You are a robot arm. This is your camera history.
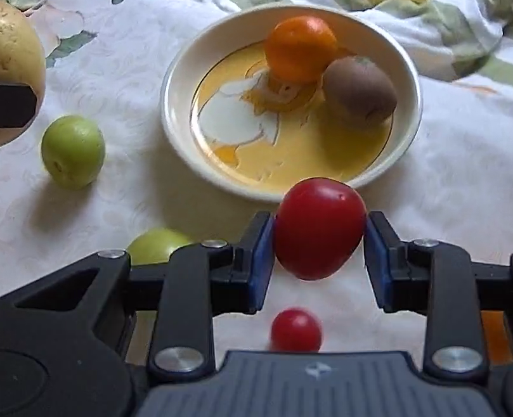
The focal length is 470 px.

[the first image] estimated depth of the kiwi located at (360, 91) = 0.319 m
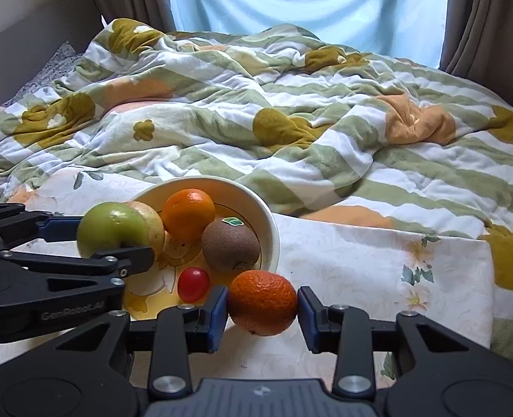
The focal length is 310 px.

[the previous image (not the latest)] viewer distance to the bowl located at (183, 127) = 0.345 m
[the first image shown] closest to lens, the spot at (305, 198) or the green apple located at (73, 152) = the spot at (305, 198)
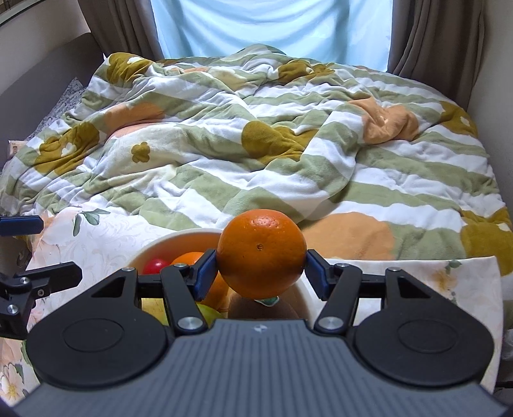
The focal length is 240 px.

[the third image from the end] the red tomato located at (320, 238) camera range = 0.131 m
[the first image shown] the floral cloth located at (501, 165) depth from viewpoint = 0.327 m
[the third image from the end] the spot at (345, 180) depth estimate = 0.323 m
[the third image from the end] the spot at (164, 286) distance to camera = 0.086 m
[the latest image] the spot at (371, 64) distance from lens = 1.023 m
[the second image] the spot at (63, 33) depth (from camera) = 1.144 m
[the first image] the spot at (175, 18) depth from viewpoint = 0.431 m
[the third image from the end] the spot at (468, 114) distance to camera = 0.356 m
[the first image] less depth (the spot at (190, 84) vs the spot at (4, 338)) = the spot at (4, 338)
